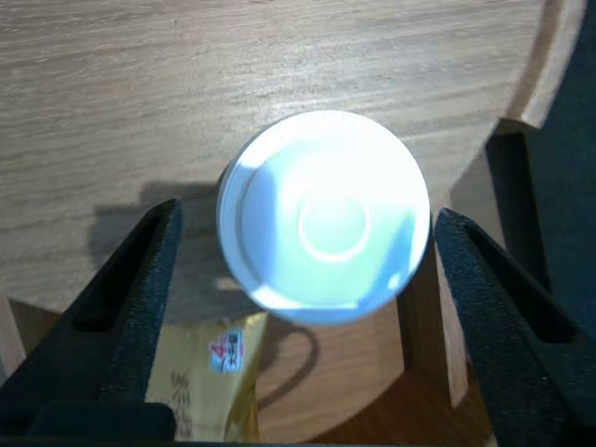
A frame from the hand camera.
How far is it from the spot at pixel <4, 63> over to the spot at pixel <10, 341>? [m] A rough figure will do. Leave out the unit.
Answer: 0.15
From the camera, how far is the spot at pixel <4, 247>? [m] A rough figure will do. Leave out the unit.
Answer: 0.19
So how far away from us is the spot at pixel <336, 58> in this picture? [m] A rough figure will do. Leave out the unit.
Answer: 0.21
